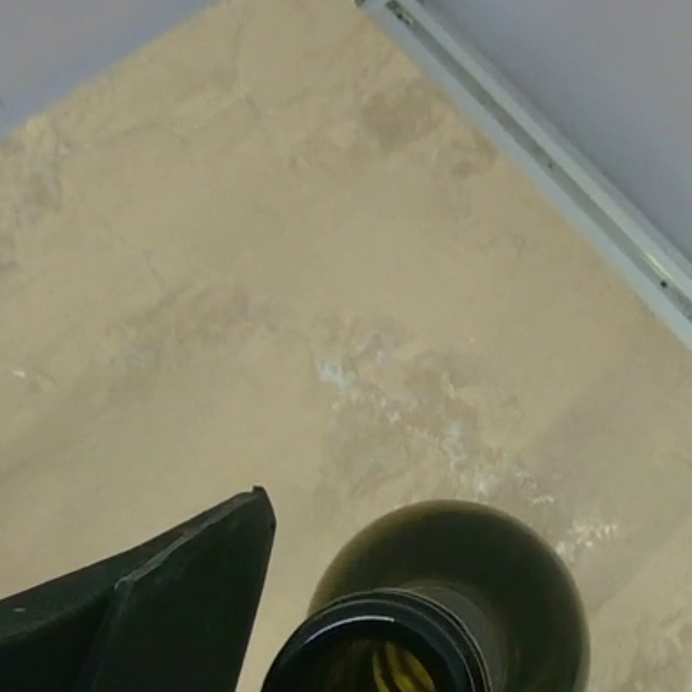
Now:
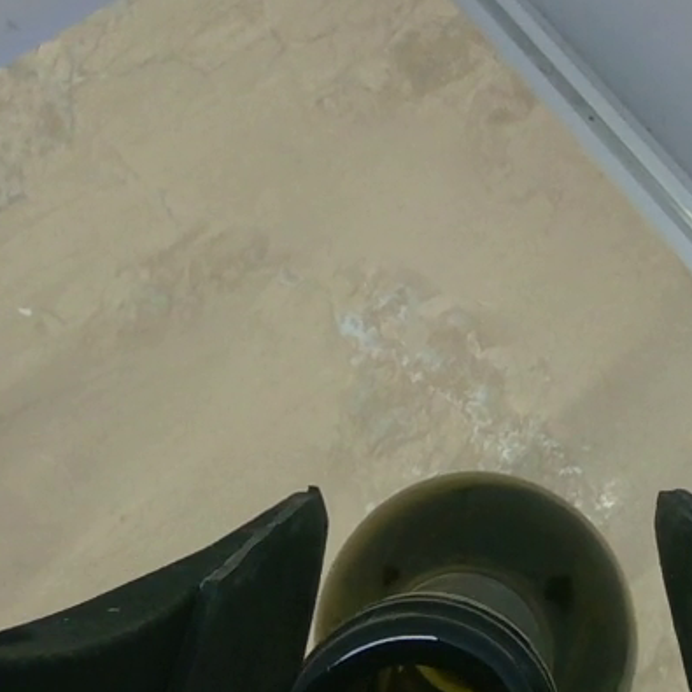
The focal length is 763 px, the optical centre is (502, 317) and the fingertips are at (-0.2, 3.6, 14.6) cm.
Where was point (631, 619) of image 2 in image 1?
[584, 630]
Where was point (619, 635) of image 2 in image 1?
[574, 643]
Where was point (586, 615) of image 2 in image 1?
[544, 624]
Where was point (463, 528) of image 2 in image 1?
[431, 550]
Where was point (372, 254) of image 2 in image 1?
[348, 304]
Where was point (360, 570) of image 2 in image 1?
[340, 588]
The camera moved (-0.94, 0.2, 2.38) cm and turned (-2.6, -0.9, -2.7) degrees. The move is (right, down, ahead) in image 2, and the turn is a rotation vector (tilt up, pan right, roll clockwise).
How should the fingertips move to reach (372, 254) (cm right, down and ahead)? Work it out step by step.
In image 1: (348, 304)
Lens distortion: small
Without the rotation = (348, 304) rotated by (2.6, 0.9, 2.7) degrees = (362, 262)
Shift in x = 362 − 372 = -10 px
Pixels from centre = 362 − 502 = -140 px
Depth = (focal length × move right − pixels from centre × move ahead) ÷ shift = (763 × (-0.94) − (-140) × 2.38) ÷ (-10) = (-717.22 − (-333.2)) ÷ (-10) = -384.02 ÷ (-10) = 38.4 cm
Right of the camera = (x − centre x) × depth ÷ focal length = (372 − 502) × 38.4 ÷ 763 = -6.5 cm
Down from the camera = (y − centre y) × depth ÷ focal length = (254 − 317) × 38.4 ÷ 763 = -3.2 cm
From the fingertips = (right, down, depth) − fingertips = (-6.5, -3.2, 38.4) − (-0.2, 3.6, 14.6) = (-6.3, -6.8, 23.8) cm
If I closed now, would that point be between the fingertips? no
